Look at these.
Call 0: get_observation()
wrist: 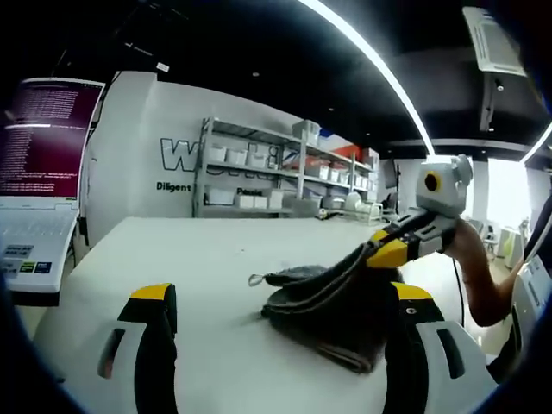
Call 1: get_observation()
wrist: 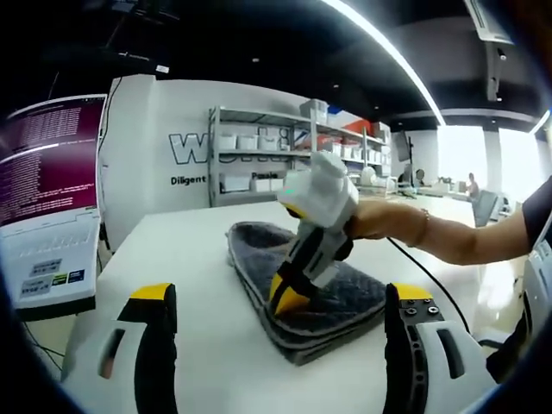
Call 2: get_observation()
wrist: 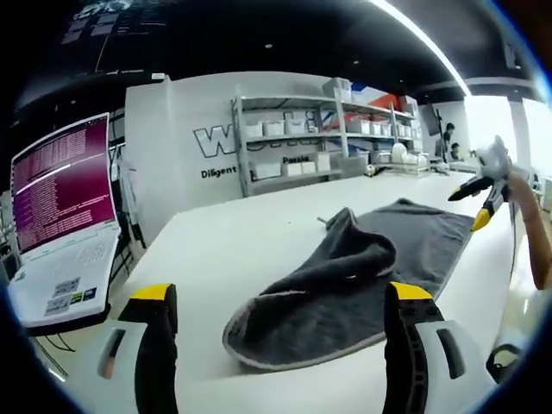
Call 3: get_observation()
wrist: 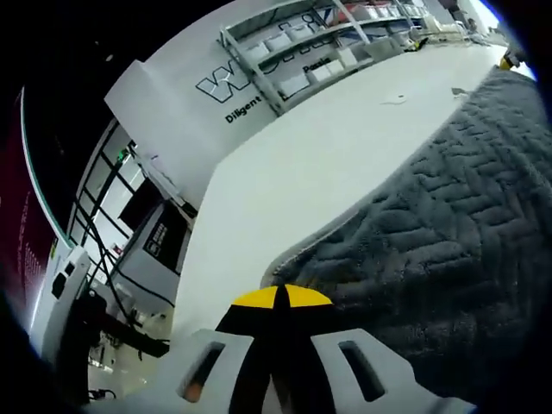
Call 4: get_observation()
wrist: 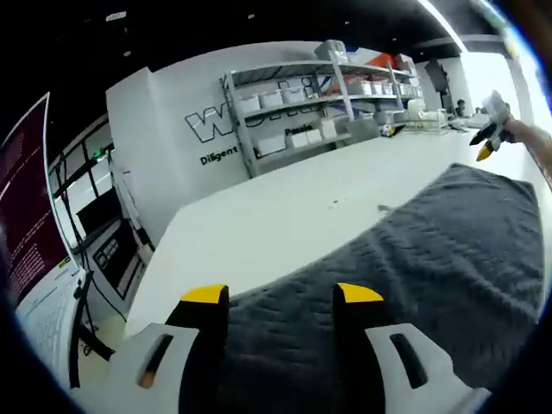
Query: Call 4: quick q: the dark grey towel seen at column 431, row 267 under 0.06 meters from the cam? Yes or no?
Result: no
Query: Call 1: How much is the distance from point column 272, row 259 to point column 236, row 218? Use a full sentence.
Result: From point column 272, row 259 to point column 236, row 218 it is 0.47 meters.
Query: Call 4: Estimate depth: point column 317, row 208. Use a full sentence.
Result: The depth of point column 317, row 208 is 0.39 meters.
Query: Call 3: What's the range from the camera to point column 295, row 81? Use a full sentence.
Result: The photo places point column 295, row 81 at a depth of 1.83 meters.
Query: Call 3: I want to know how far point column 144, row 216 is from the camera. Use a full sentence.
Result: Point column 144, row 216 is at a depth of 2.57 meters.
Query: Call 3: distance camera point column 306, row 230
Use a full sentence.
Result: The distance from the camera to point column 306, row 230 comes out to 0.16 meters.
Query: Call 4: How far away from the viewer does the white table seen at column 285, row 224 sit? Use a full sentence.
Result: The estimated depth of the white table seen at column 285, row 224 from the camera is 0.37 meters.
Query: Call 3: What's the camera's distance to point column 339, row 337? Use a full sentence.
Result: The z-distance from the camera to point column 339, row 337 is 0.06 meters.
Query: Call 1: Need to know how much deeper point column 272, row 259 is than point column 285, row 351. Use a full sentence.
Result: From the camera, point column 272, row 259 is more distant than point column 285, row 351 by 0.20 meters.
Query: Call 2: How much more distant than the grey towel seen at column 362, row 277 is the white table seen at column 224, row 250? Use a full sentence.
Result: Relative to the grey towel seen at column 362, row 277, the white table seen at column 224, row 250 is further back by 0.20 meters.
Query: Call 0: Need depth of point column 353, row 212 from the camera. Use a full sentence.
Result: Point column 353, row 212 sits 1.44 meters from the camera.
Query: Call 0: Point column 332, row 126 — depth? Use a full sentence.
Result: The distance from the camera to point column 332, row 126 comes out to 4.01 meters.
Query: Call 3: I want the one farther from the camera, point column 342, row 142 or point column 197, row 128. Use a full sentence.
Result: Ranking point column 342, row 142 and point column 197, row 128 by depth, the farther comes out as point column 197, row 128.
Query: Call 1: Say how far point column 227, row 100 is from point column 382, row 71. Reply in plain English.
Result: Straight-line distance, point column 227, row 100 to point column 382, row 71: 2.78 meters.
